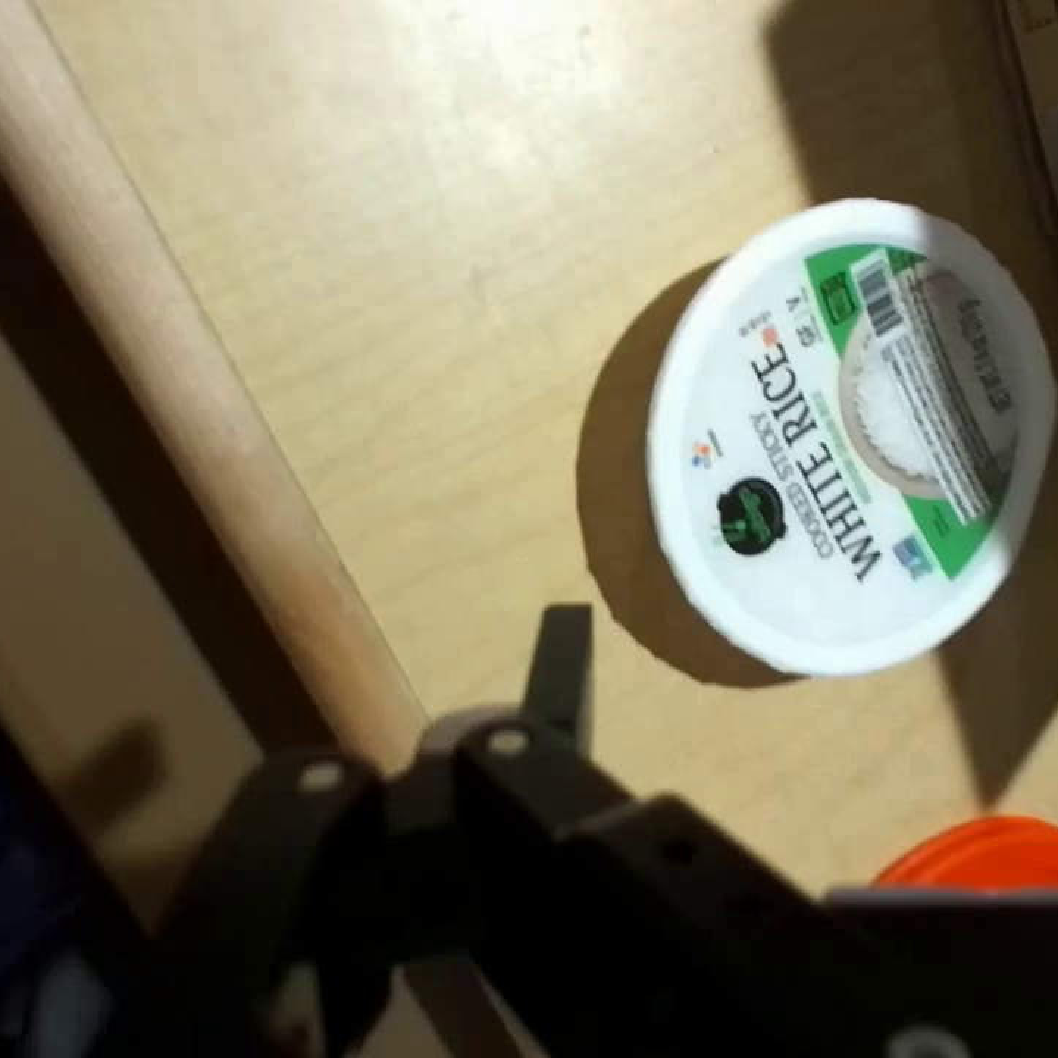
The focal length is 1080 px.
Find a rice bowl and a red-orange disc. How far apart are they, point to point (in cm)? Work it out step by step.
Rice bowl: pixel (823, 443), depth ≈ 32.0 cm
Red-orange disc: pixel (998, 854), depth ≈ 38.9 cm
Offset in the image plane ≈ 16.1 cm
Depth offset = 38.9 - 32.0 = 6.9 cm
Total distance = √(offset in the image plane² + depth offset²) = √(16.1² + 6.9²) = 17.5 cm
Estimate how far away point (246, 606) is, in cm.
36.8
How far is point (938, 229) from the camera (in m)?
0.312
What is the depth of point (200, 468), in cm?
27.7
